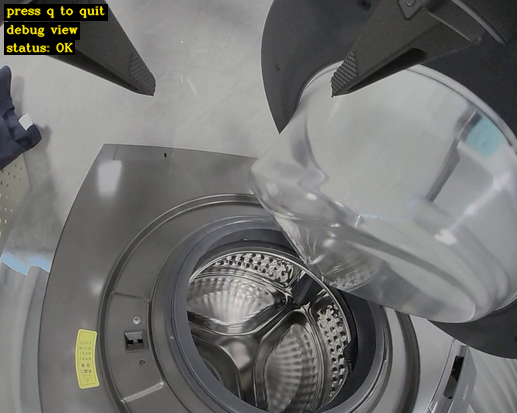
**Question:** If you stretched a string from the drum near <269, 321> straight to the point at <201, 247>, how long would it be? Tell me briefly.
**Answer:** Roughly 38.4 cm in a straight line.

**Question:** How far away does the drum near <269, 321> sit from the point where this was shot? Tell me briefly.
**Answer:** Estimated at 50.5 cm.

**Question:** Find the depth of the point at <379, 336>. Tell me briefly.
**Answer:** Its depth is about 22.8 cm.

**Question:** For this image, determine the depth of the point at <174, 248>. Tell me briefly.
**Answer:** I'd estimate 24.5 cm.

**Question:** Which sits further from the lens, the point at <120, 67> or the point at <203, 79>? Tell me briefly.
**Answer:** The point at <203, 79>.

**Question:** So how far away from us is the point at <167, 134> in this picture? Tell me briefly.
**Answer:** Estimated at 46.1 cm.

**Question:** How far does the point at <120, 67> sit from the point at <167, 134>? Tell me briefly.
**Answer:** About 45.9 cm, straight-line.

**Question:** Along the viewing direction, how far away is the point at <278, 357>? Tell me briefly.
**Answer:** It's roughly 42.4 cm from the lens.

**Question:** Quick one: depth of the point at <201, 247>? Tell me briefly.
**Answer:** It's 26.1 cm away.

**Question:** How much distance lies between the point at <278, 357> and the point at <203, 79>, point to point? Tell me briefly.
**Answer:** About 73.9 cm apart.

